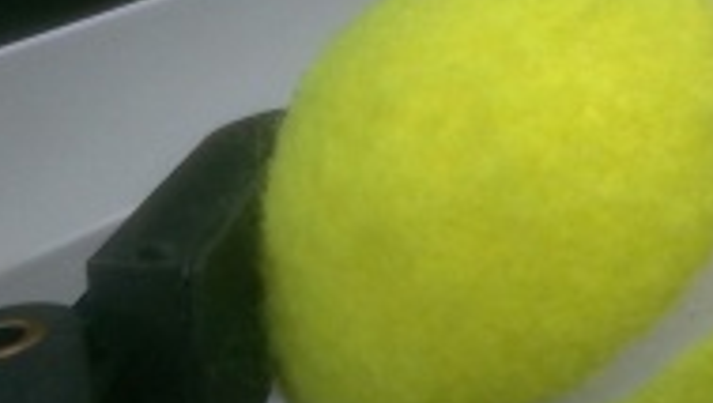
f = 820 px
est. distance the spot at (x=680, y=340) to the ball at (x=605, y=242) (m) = 0.010
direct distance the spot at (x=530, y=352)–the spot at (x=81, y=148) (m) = 0.244
